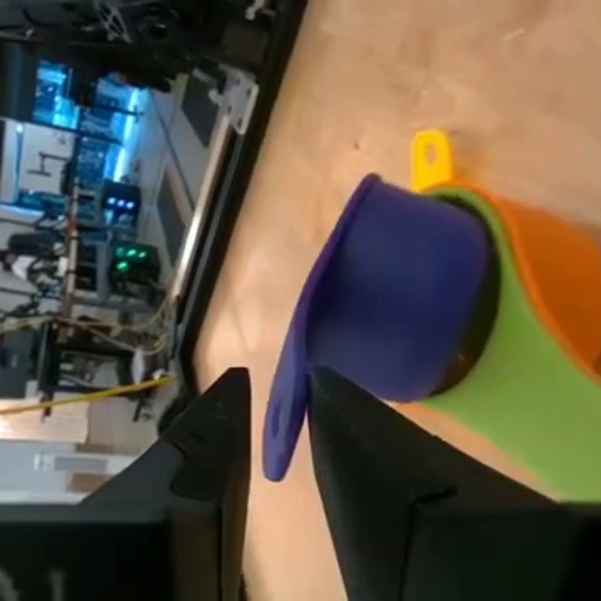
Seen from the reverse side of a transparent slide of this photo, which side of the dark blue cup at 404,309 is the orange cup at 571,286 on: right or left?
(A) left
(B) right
(A) left
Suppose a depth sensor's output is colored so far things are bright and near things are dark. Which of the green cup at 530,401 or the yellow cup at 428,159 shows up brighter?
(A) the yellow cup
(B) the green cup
(A) the yellow cup
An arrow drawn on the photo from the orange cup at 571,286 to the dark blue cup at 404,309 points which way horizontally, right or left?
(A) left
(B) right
(A) left
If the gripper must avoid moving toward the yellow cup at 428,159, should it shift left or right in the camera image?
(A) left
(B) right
(A) left
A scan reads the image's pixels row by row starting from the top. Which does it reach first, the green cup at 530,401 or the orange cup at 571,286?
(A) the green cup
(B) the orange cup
(B) the orange cup
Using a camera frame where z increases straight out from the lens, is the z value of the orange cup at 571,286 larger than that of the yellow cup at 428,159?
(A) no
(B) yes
(A) no
